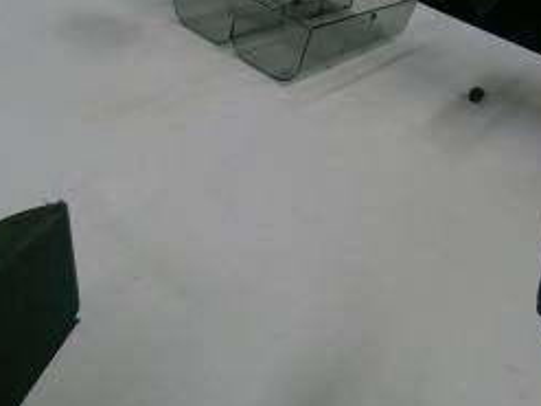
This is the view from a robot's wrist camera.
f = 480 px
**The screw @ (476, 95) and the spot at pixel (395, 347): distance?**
Roughly 26.9 cm in a straight line.

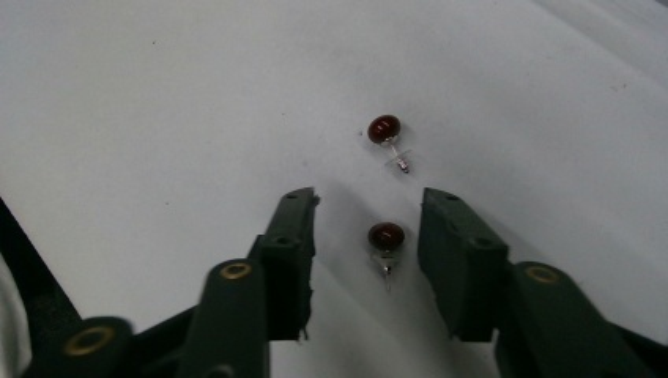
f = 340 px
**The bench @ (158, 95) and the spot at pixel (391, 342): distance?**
Roughly 13.1 cm in a straight line.

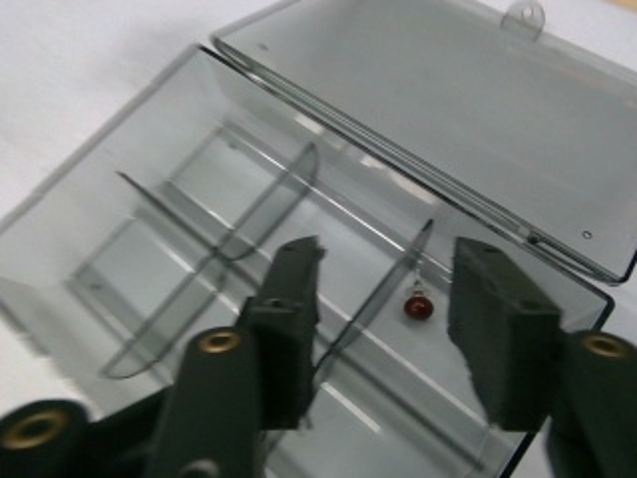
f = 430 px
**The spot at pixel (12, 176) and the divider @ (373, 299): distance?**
Roughly 20.0 cm in a straight line.

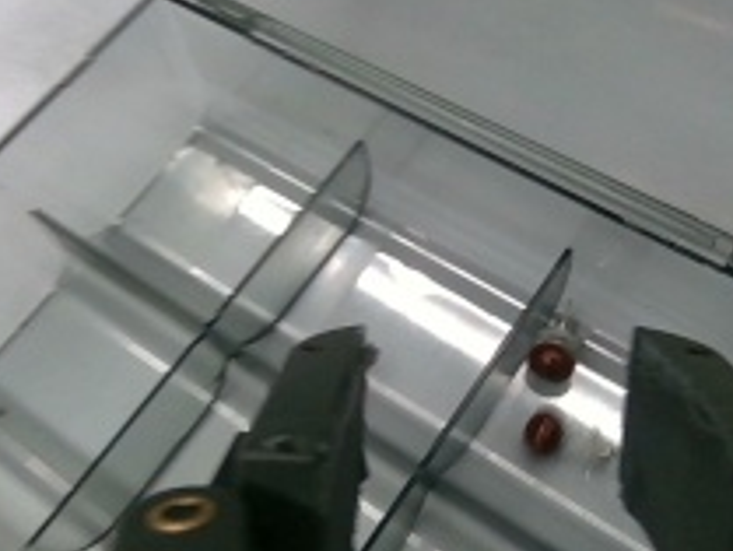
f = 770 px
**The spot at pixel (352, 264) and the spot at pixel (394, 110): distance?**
Roughly 4.5 cm in a straight line.

